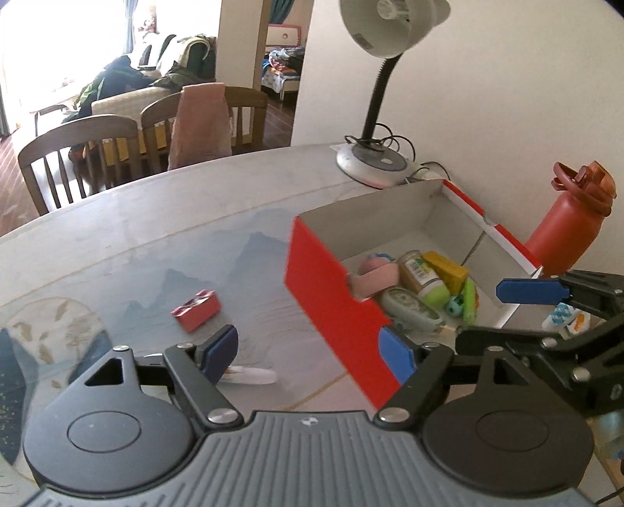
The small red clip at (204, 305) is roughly 3 cm across.
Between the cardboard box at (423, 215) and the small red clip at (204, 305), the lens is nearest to the small red clip.
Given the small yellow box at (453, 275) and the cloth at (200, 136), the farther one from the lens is the cloth.
